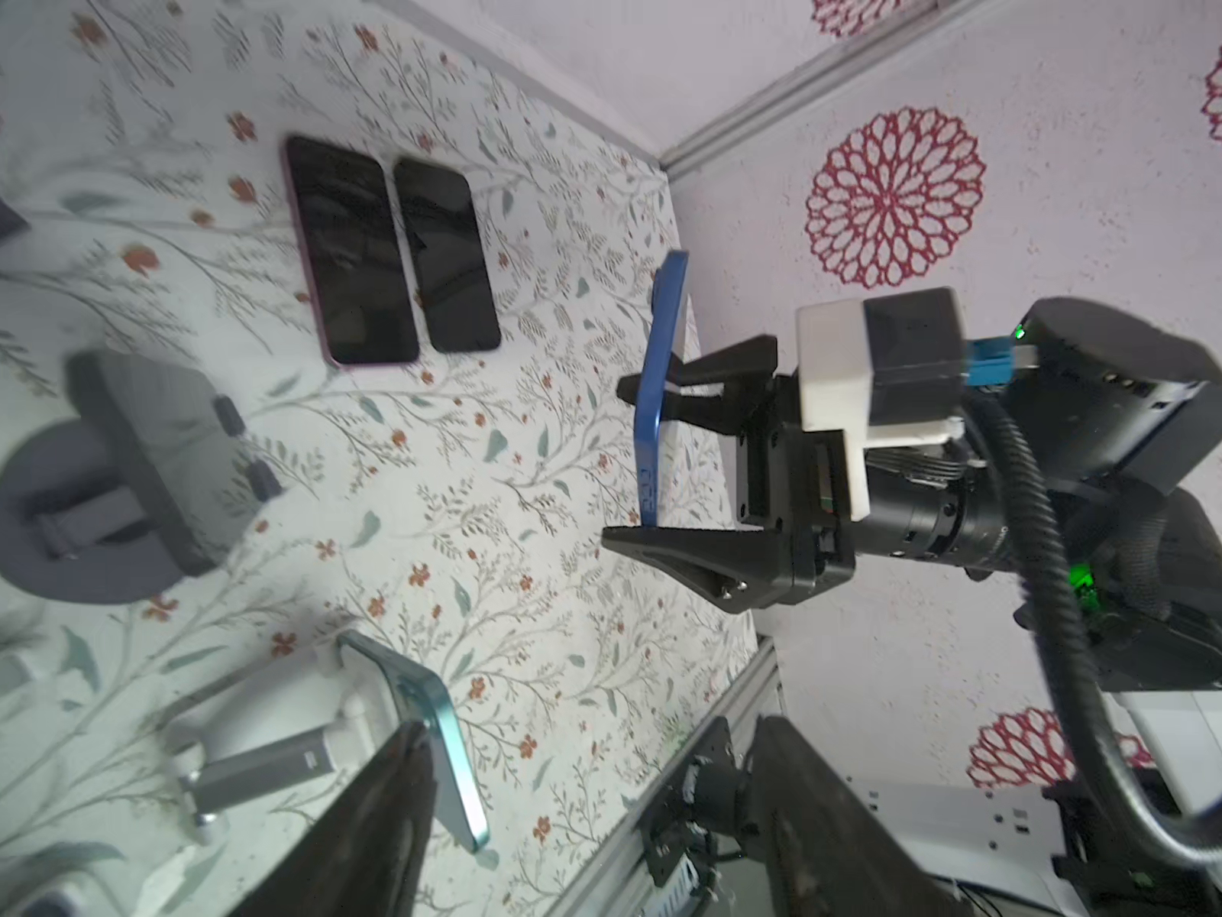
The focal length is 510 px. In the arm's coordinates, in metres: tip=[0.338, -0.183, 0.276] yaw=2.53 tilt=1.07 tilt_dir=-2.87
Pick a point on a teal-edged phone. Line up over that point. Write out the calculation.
Teal-edged phone: at (445, 745)
Where the gripper would land: (192, 665)
Error right in the picture ≈ 0.047 m
Error up in the picture ≈ -0.022 m
Picture right, in the arm's axes = (cos(yaw), sin(yaw)) = (cos(2.53), sin(2.53)) = (-0.819, 0.574)
Picture up, in the arm's axes = (-sin(yaw), cos(yaw)) = (-0.574, -0.819)
Move = error right * picture right + error up * picture up = 0.047 * (-0.819, 0.574) + (-0.022) * (-0.574, -0.819) = (-0.026, 0.045) m
Goal = tip + move = (0.338, -0.183) + (-0.026, 0.045) = (0.312, -0.138) m
Length of the move = sqrt((-0.026)^2 + 0.045^2) = 0.052 m
Lined up to begin with (within 0.02 m)? 0.052 >= 0.02, so no
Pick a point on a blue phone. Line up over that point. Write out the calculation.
Blue phone: at (660, 380)
Where the gripper would land: (192, 665)
Error right in the picture ≈ 0.074 m
Error up in the picture ≈ 0.103 m
Picture right, in the arm's axes = (cos(yaw), sin(yaw)) = (cos(2.53), sin(2.53)) = (-0.819, 0.574)
Picture up, in the arm's axes = (-sin(yaw), cos(yaw)) = (-0.574, -0.819)
Move = error right * picture right + error up * picture up = 0.074 * (-0.819, 0.574) + 0.103 * (-0.574, -0.819) = (-0.120, -0.042) m
Goal = tip + move = (0.338, -0.183) + (-0.120, -0.042) = (0.218, -0.225) m
Length of the move = sqrt((-0.120)^2 + (-0.042)^2) = 0.127 m
Lined up to begin with (within 0.02 m)? 0.127 >= 0.02, so no
